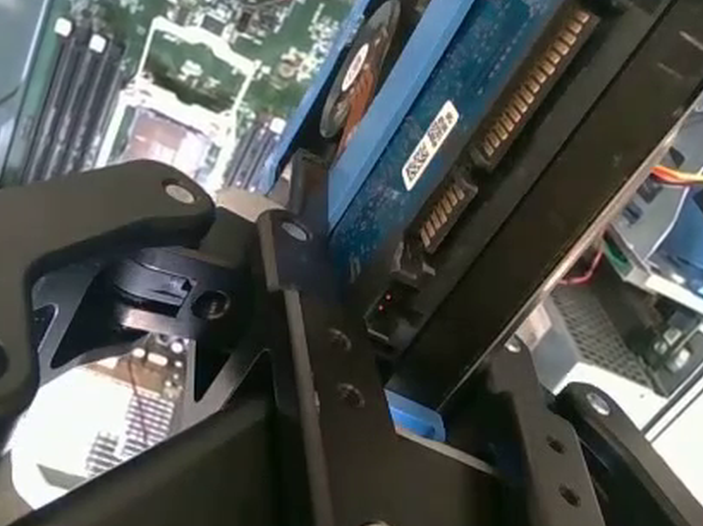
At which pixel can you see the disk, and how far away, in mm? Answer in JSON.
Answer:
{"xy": [485, 129], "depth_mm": 99}

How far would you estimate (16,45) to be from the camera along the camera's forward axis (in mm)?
380

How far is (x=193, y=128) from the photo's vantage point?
447mm

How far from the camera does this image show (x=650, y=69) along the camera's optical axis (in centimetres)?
8.8

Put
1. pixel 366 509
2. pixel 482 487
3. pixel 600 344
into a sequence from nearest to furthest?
pixel 366 509 → pixel 482 487 → pixel 600 344

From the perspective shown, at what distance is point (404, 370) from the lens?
0.114 meters

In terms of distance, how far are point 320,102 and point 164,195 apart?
0.090 meters

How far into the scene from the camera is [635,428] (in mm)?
117

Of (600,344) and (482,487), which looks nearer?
(482,487)

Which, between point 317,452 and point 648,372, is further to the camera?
point 648,372

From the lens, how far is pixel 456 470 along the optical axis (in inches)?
3.68

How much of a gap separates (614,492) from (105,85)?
0.408 metres

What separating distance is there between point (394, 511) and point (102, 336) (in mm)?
55

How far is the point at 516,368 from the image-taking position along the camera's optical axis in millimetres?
117

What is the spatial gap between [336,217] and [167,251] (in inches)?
1.48

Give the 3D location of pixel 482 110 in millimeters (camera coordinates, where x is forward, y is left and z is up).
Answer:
(99, -19, 22)

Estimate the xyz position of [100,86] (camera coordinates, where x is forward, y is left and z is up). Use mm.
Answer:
(430, 161, 113)

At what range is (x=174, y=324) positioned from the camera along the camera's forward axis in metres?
0.110
